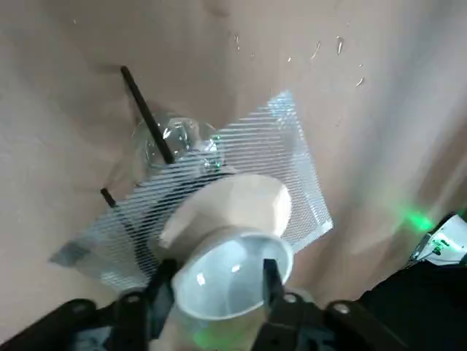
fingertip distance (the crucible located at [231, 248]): 1.9 centimeters
